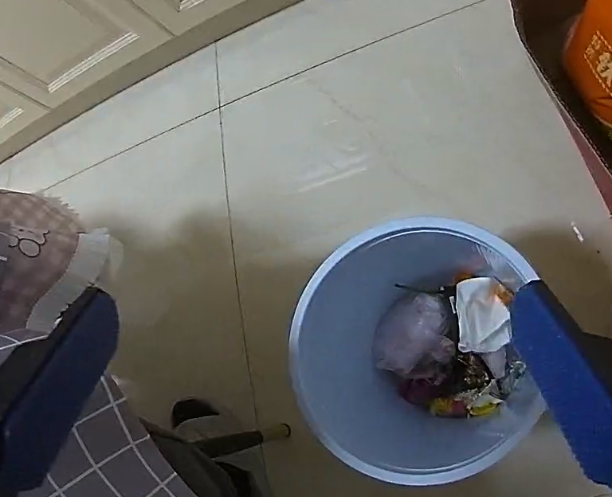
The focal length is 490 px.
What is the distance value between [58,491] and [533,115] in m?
0.73

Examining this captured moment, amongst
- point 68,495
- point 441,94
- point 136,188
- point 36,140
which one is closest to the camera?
point 68,495

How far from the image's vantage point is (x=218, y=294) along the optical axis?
85.0 centimetres

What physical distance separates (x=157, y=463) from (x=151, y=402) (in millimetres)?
591

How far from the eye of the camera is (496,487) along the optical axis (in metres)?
0.60

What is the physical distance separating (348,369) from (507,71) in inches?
20.03

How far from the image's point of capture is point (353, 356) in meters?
0.57

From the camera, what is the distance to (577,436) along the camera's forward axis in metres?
0.08

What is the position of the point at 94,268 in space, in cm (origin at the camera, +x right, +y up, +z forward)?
(-19.9, -2.5, 43.7)

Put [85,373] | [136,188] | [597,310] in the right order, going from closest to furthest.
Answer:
[85,373], [597,310], [136,188]

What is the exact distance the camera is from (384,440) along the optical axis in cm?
48.8

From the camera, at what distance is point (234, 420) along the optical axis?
2.602 feet

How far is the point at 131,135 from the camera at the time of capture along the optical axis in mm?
1018

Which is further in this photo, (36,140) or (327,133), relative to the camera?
(36,140)

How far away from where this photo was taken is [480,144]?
694 mm

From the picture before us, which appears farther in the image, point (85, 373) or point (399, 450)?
point (399, 450)

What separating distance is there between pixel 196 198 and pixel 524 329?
844 mm

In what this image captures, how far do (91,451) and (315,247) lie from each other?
0.54 m

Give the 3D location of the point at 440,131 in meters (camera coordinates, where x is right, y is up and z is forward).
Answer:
(0.208, 0.176, 0.725)

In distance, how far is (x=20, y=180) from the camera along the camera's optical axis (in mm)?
1206

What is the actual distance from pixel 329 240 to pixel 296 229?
0.202 ft

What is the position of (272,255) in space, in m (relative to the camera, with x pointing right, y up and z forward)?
(-0.056, -0.012, 0.817)

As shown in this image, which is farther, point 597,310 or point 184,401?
point 184,401
